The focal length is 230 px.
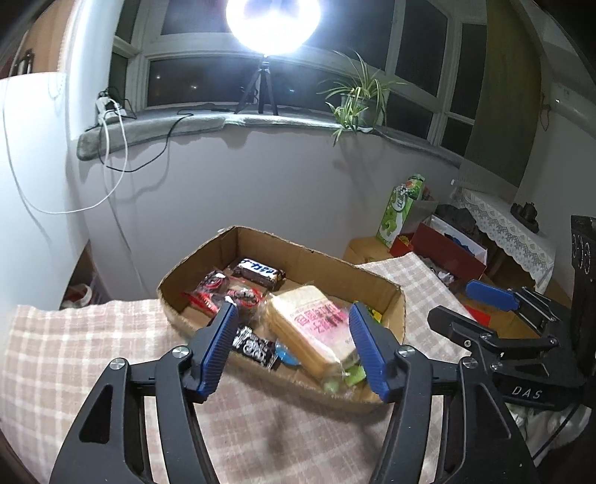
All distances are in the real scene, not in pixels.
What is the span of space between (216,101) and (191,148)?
0.816 metres

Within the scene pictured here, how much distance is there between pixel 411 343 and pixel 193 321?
0.290 metres

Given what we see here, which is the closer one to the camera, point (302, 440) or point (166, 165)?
point (302, 440)

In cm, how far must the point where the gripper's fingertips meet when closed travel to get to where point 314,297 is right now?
13.8

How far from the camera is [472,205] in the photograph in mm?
919

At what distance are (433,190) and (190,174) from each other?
40.57 inches

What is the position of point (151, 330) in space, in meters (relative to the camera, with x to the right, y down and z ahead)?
(-0.175, 0.102, 0.230)

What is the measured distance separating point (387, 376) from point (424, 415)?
21 mm

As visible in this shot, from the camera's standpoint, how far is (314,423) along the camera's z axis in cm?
18.0

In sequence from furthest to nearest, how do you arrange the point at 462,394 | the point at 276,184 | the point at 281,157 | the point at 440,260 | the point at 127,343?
the point at 440,260 > the point at 276,184 > the point at 281,157 > the point at 127,343 > the point at 462,394

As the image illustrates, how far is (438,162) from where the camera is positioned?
32.88 inches

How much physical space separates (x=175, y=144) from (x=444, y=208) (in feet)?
3.588

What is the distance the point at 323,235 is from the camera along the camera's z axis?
849 mm

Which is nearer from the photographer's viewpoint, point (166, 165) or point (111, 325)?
point (111, 325)

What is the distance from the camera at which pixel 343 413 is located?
0.190m

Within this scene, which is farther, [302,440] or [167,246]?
[167,246]

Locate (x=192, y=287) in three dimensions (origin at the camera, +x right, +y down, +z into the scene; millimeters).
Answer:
(-131, 51, 271)

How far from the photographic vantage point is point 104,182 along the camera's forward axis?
1.465 ft

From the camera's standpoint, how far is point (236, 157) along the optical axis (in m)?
0.566

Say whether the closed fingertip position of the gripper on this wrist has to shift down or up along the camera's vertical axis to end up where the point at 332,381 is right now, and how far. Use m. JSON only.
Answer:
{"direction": "down", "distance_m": 0.098}

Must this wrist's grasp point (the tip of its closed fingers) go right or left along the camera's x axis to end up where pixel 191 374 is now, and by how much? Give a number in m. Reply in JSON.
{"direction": "left", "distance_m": 0.035}

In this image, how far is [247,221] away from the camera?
695 millimetres

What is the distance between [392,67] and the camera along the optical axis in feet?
3.790

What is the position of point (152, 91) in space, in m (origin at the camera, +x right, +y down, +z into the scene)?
(-0.777, -0.859, 0.860)

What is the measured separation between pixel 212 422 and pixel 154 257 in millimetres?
617

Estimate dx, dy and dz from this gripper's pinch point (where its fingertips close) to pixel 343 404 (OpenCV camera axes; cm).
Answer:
(4.4, 10.6, 3.6)

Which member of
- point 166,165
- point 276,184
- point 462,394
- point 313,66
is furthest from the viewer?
point 313,66
